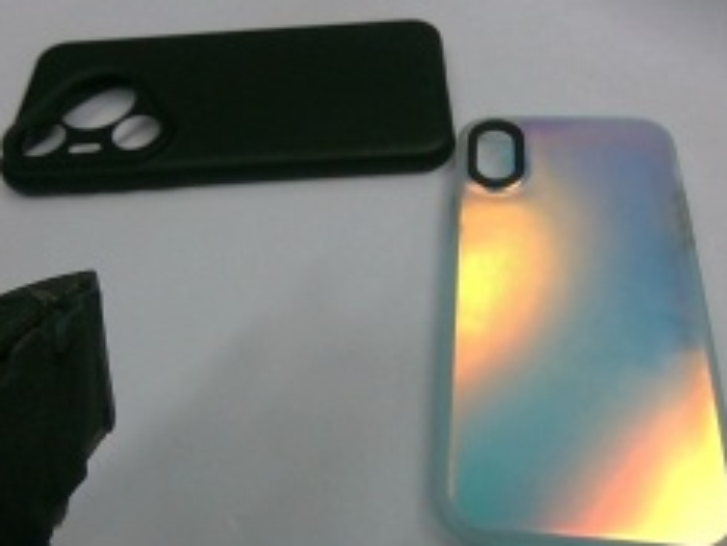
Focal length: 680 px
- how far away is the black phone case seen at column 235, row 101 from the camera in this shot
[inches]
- roughly 9.9 inches
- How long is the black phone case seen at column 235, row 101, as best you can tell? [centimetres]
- roughly 15.9 centimetres
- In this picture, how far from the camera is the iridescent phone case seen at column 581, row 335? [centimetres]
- roughly 19.9 centimetres
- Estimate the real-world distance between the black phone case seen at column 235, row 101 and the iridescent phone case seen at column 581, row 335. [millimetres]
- roughly 150 millimetres
